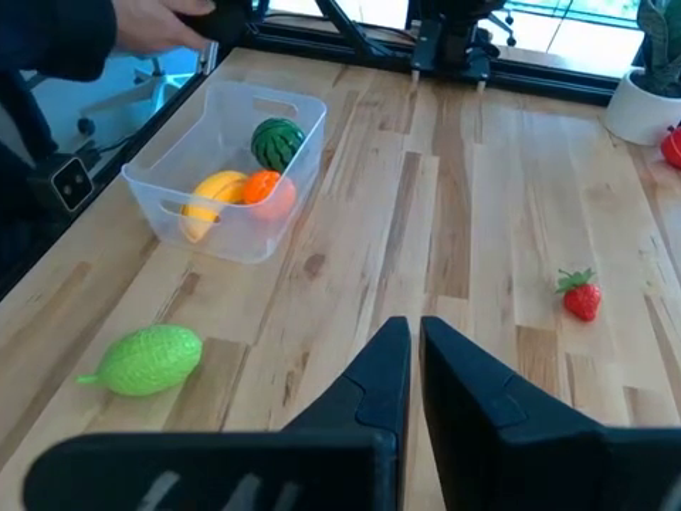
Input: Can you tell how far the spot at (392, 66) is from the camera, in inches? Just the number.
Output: 29.1
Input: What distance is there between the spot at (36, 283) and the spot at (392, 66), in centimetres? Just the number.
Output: 57.7
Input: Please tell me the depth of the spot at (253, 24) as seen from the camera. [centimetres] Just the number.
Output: 77.5
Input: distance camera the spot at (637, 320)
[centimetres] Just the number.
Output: 42.7
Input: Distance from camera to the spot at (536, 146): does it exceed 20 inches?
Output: yes
